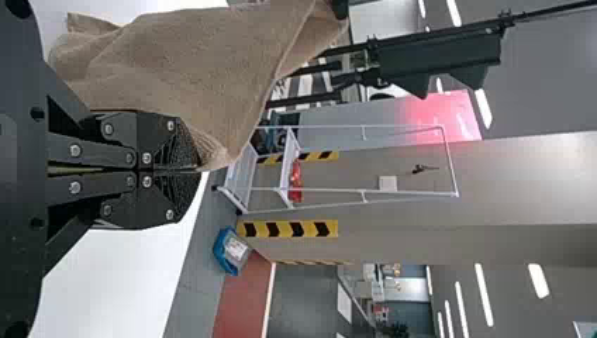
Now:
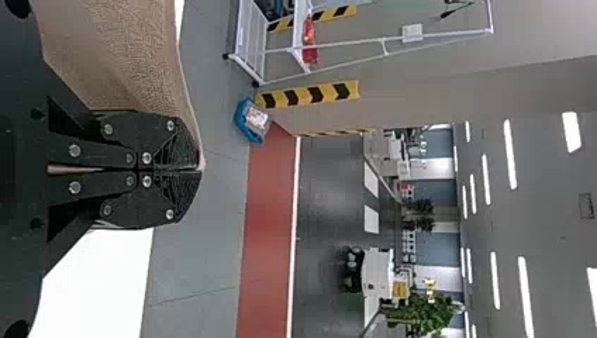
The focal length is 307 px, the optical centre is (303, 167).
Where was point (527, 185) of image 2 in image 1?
[503, 324]
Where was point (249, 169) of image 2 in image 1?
[220, 303]
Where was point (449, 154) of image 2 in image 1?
[423, 275]
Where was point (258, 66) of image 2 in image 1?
[243, 198]
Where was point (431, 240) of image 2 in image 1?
out of view
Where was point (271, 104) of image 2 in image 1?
[251, 234]
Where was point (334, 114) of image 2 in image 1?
[312, 248]
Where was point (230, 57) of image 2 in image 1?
[218, 189]
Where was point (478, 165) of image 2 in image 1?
[452, 292]
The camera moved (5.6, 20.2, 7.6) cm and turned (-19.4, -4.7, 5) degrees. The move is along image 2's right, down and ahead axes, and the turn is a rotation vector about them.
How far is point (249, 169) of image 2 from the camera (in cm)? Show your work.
Same point in image 1: (220, 303)
Lens distortion: small
With the camera's turn undone = (220, 303) rotated by (19.4, 4.7, -5) degrees = (259, 195)
Parallax in y = 195 - 169 = 26 px
Pixels from centre = 195 - 167 = 28 px
Depth = (focal length * move down - pixels from centre * move ahead) / parallax = (307 * 20.2 - 28 * 7.6) / 26 = (6201.4 - 212.8) / 26 = 5988.6 / 26 = 230.3 cm
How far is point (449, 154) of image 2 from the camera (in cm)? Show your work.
Same point in image 1: (423, 275)
Lens distortion: small
With the camera's turn undone = (423, 275) rotated by (19.4, 4.7, -5) degrees = (450, 157)
Parallax in y = 157 - 154 = 3 px, too small to triangulate
Depth ≈ 1346.8 cm
